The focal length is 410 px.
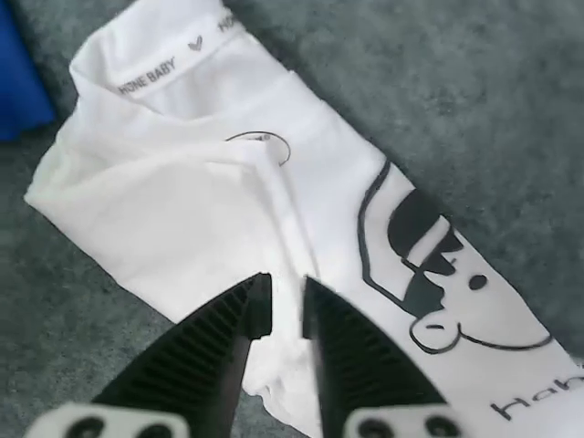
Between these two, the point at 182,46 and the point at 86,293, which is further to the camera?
the point at 86,293

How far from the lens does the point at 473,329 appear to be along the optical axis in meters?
0.224

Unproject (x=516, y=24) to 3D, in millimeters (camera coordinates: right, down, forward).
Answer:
(92, -83, 176)

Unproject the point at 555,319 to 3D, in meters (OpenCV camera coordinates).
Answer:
(0.141, 0.056, 0.228)

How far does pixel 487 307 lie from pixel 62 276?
0.725 feet

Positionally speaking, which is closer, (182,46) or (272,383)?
(182,46)

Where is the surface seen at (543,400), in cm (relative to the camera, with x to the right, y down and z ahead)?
(14.0, 10.4, 23.7)

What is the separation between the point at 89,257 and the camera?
20.6cm

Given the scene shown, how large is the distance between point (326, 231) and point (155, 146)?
8.4 centimetres

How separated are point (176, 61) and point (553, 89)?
16.3 centimetres

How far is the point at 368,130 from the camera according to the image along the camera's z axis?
189mm

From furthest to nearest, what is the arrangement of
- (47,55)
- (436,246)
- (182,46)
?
(436,246), (47,55), (182,46)

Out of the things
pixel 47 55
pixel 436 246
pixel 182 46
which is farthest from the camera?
pixel 436 246

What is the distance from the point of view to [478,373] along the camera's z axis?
0.230 metres

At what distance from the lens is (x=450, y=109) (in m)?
0.187

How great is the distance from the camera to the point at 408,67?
18.0cm

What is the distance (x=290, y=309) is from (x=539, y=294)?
0.135 metres

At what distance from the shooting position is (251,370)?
21.7 centimetres

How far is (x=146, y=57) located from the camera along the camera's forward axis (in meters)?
0.151

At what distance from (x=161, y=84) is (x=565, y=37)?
0.561 ft

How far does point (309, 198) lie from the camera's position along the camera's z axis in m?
0.188

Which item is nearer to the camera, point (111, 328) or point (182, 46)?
point (182, 46)

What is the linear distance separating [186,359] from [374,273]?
0.134 metres
